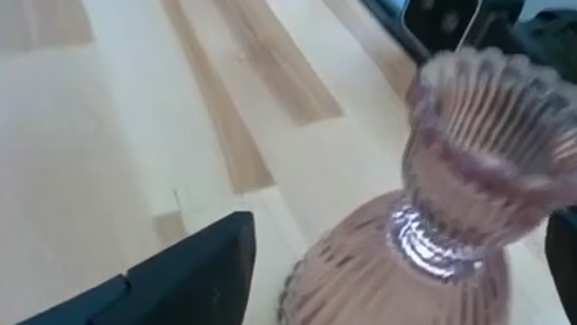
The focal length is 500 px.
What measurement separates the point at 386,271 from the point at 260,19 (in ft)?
0.582

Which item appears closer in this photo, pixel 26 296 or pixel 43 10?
pixel 26 296

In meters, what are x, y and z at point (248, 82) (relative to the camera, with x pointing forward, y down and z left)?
(0.227, -0.036, 0.017)

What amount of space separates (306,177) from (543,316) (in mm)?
98

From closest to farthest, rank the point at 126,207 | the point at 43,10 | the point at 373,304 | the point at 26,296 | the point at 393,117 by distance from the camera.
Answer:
1. the point at 373,304
2. the point at 26,296
3. the point at 126,207
4. the point at 393,117
5. the point at 43,10

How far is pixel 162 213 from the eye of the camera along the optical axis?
0.177 m

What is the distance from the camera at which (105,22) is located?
246mm

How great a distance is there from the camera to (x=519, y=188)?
0.084 metres

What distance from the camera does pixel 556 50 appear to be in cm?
61.4

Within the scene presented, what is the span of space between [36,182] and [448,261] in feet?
0.461

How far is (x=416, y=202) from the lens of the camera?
10.5 centimetres

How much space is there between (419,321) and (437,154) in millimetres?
48

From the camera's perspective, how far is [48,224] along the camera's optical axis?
0.559ft

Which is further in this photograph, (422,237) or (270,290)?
(270,290)

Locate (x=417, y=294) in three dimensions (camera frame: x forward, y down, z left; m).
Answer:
(0.118, 0.032, -0.031)

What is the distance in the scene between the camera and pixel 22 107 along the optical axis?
20.4cm

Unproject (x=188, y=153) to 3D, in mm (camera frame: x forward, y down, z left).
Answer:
(196, -4, 37)

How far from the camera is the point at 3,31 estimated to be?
23.4 centimetres

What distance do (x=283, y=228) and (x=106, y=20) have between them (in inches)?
5.58

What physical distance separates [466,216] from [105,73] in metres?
0.175

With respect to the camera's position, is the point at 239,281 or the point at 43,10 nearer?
the point at 239,281

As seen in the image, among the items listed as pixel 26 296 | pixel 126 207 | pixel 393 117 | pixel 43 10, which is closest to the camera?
pixel 26 296

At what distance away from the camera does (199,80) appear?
0.225m
